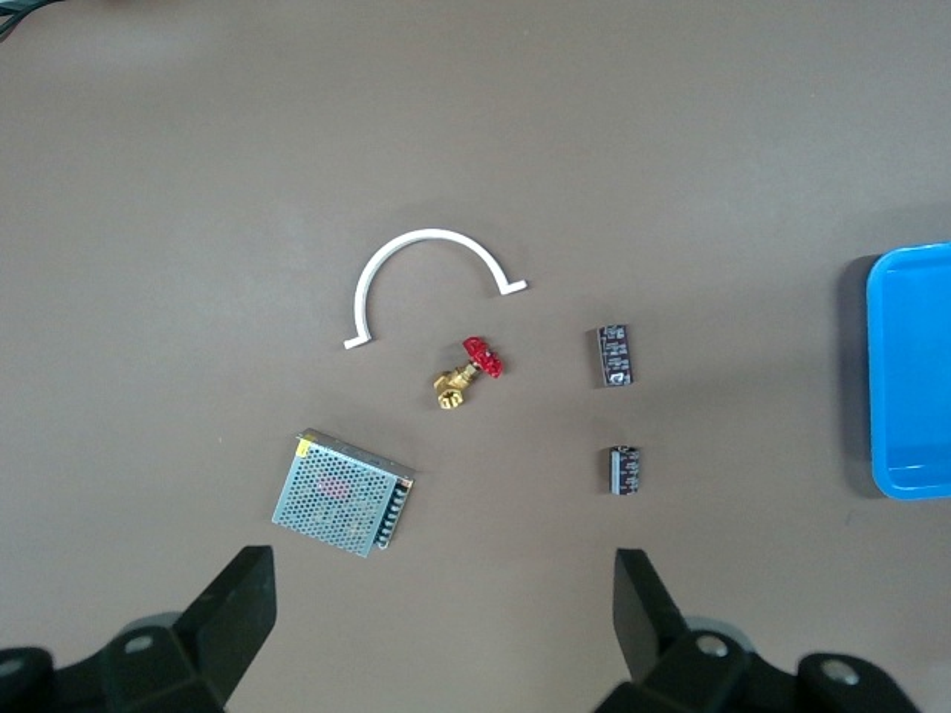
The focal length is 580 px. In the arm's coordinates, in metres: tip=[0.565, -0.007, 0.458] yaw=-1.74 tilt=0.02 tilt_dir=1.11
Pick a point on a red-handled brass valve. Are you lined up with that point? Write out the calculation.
Red-handled brass valve: pixel (453, 382)
Where the gripper would land: (480, 385)
Offset right in the image ≈ -0.027 m
Offset up in the image ≈ 0.006 m
Image right, in the arm's axes = (cos(yaw), sin(yaw)) = (cos(-1.74), sin(-1.74)) = (-0.168, -0.986)
Image up, in the arm's axes = (-sin(yaw), cos(yaw)) = (0.986, -0.168)
Move = offset right × image right + offset up × image up = -0.027 × (-0.168, -0.986) + 0.006 × (0.986, -0.168) = (0.010, 0.026) m
Target = tip + move = (0.565, -0.007) + (0.010, 0.026) = (0.575, 0.019) m
Length of the move = √(0.010² + 0.026²) = 0.028 m
Lined up (within 0.02 m)? 0.028 ≥ 0.02, so no
